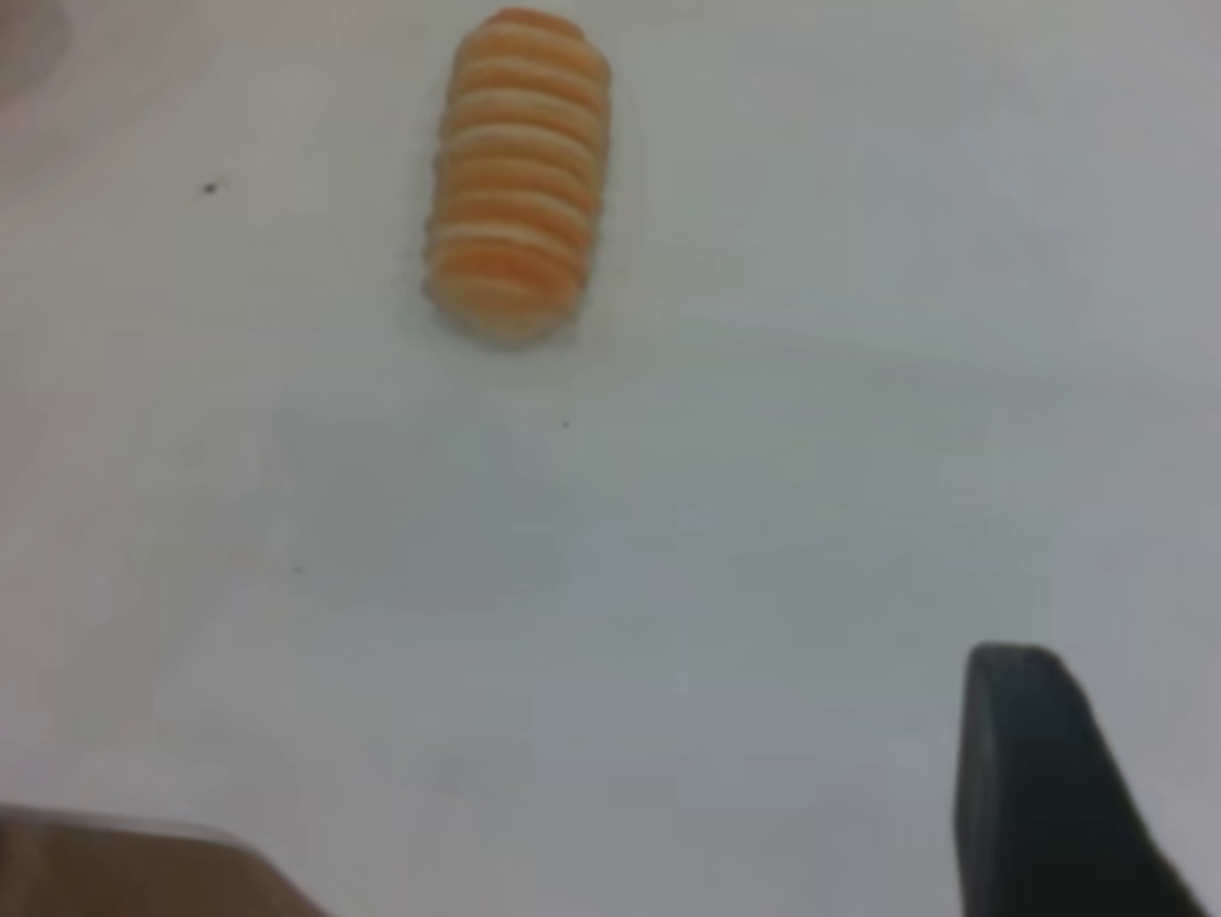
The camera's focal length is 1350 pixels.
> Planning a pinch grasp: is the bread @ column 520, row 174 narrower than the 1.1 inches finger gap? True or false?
false
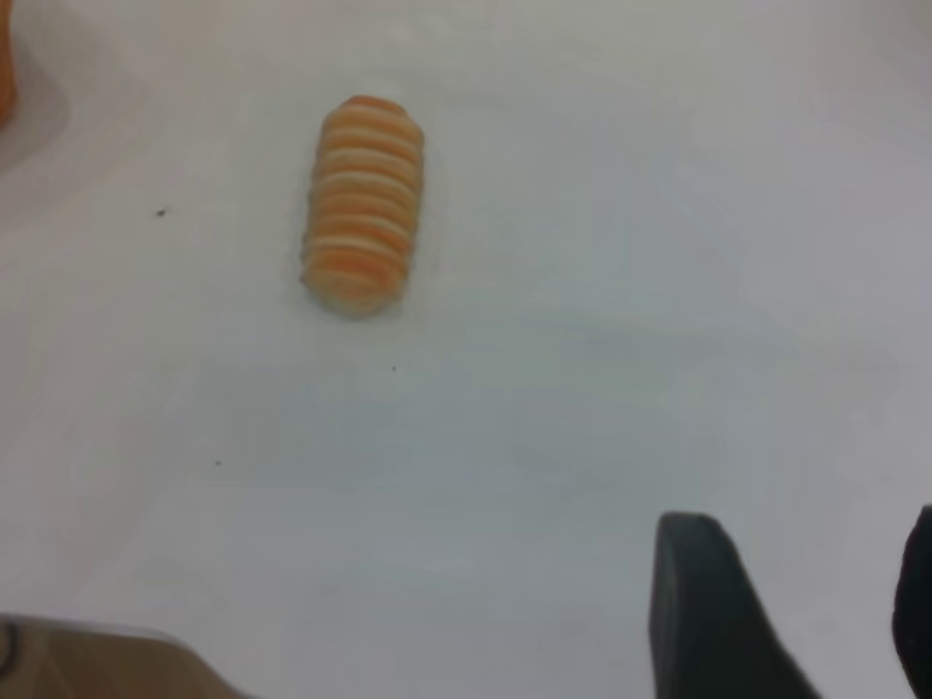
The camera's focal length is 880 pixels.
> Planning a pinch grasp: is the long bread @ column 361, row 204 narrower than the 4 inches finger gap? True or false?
true
